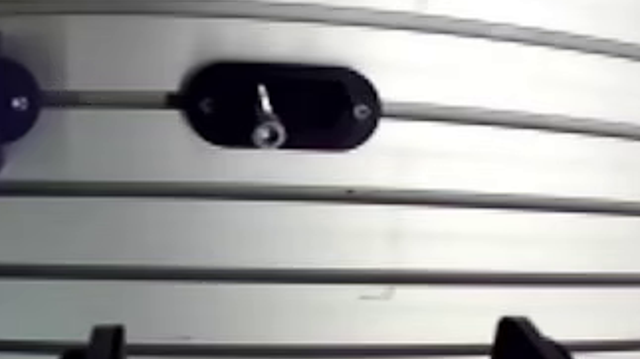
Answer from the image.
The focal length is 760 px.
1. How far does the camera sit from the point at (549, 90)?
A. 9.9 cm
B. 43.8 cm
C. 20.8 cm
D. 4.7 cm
B. 43.8 cm
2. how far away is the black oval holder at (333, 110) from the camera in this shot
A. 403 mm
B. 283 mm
A. 403 mm
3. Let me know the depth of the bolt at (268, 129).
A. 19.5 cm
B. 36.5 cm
B. 36.5 cm
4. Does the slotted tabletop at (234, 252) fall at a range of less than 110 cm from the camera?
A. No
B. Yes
B. Yes
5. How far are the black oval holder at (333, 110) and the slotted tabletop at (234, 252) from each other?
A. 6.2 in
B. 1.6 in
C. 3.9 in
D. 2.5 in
C. 3.9 in
